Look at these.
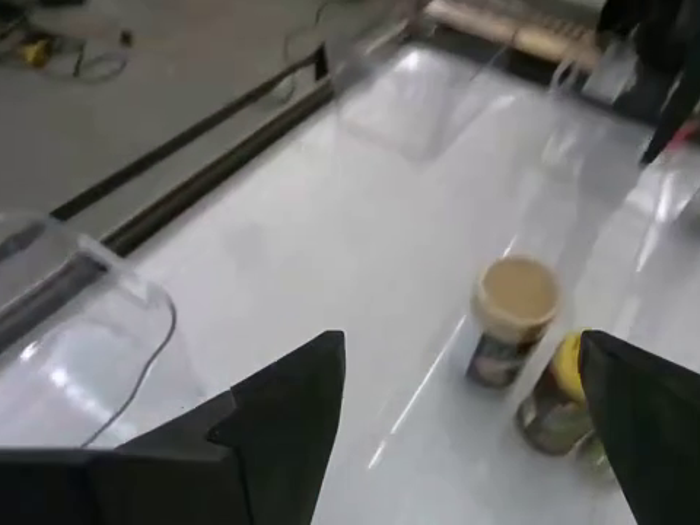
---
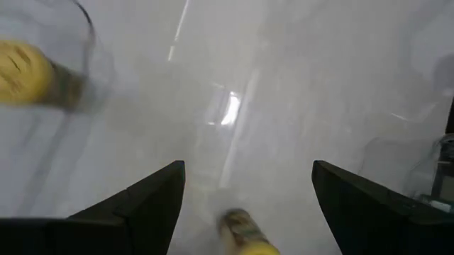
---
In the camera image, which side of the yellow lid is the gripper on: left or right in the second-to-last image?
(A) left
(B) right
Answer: A
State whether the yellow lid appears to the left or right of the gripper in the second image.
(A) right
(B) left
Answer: B
